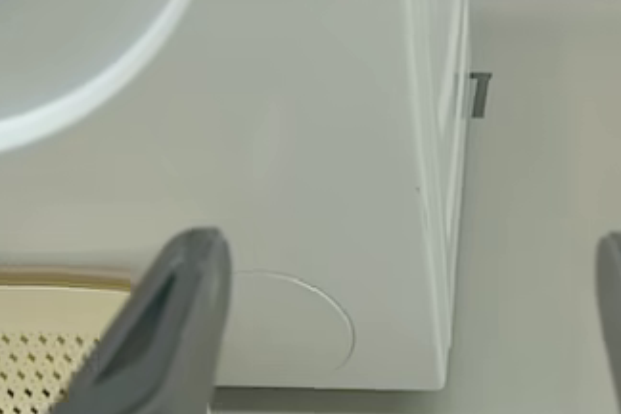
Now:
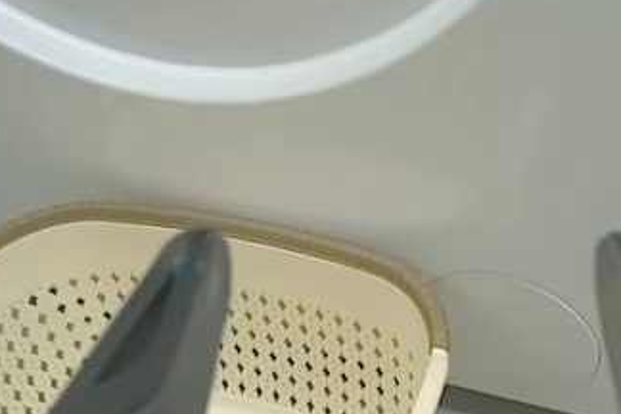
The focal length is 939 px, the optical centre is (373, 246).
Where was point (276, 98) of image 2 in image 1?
[15, 148]
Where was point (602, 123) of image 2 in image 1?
[301, 125]
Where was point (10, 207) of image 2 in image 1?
out of view
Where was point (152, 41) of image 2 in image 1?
out of view
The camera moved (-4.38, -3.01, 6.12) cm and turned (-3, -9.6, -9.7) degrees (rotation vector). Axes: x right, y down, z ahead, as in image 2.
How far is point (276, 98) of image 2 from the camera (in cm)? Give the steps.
Match in image 1: (15, 148)
Lens distortion: small
Without the rotation = (15, 148) rotated by (3, 9.6, 9.7) degrees = (208, 60)
Shift in x = 208 − 276 = -68 px
Pixels from centre = 208 − 373 = -165 px
Depth = (focal length × move right − pixels from centre × move ahead) ÷ shift = (939 × (-4.38) − (-165) × 6.12) ÷ (-68) = (-4112.82 − (-1009.8)) ÷ (-68) = -3103.02 ÷ (-68) = 45.6 cm
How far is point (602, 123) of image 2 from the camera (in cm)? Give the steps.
Match in image 1: (301, 125)
Lens distortion: small
Without the rotation = (301, 125) rotated by (3, 9.6, 9.7) degrees = (484, 77)
Shift in x = 484 − 602 = -118 px
Pixels from centre = 484 − 373 = 111 px
Depth = (focal length × move right − pixels from centre × move ahead) ÷ shift = (939 × (-4.38) − 111 × 6.12) ÷ (-118) = (-4112.82 − 679.32) ÷ (-118) = -4792.14 ÷ (-118) = 40.6 cm
